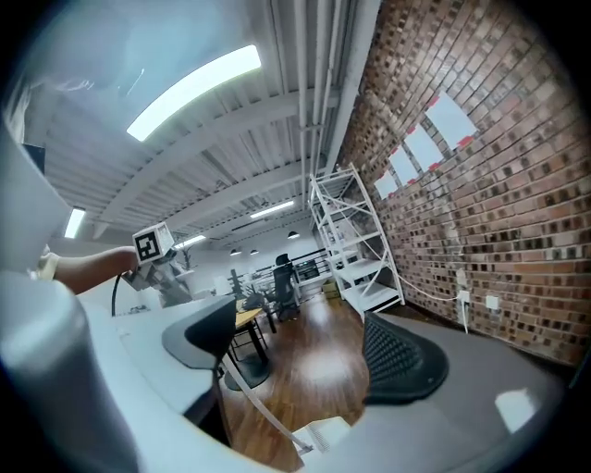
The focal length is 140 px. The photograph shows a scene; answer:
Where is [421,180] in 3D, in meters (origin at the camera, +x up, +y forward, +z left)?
(0.418, 0.795, -0.943)

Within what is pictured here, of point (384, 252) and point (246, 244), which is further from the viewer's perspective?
point (246, 244)

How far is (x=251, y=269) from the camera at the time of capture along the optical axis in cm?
407.4

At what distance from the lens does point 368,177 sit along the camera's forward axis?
1469 mm

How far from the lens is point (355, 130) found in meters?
1.30

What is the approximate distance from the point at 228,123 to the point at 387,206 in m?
2.05

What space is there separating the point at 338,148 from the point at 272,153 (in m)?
1.20

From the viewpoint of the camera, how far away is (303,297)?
3.32 m

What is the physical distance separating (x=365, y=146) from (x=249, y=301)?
2.03 m

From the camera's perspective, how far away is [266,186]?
284.8 cm

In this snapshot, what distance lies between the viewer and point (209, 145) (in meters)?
1.40

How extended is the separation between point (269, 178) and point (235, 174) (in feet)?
2.35

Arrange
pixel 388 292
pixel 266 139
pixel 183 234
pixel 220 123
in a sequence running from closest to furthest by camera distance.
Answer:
pixel 220 123 → pixel 388 292 → pixel 266 139 → pixel 183 234

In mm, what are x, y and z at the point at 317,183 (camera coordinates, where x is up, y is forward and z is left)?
(653, 1660, -275)

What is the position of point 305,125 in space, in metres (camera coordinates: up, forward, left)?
(1.389, 1.475, -0.127)

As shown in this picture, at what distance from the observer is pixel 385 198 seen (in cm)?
132.6

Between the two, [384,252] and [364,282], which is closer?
[384,252]

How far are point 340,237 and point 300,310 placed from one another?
1778 millimetres

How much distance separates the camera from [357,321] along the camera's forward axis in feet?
5.14

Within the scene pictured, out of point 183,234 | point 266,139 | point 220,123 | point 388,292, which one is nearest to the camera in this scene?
point 220,123

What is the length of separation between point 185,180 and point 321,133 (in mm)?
2498

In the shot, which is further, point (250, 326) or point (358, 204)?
point (358, 204)

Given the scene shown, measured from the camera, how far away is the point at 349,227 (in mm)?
2638
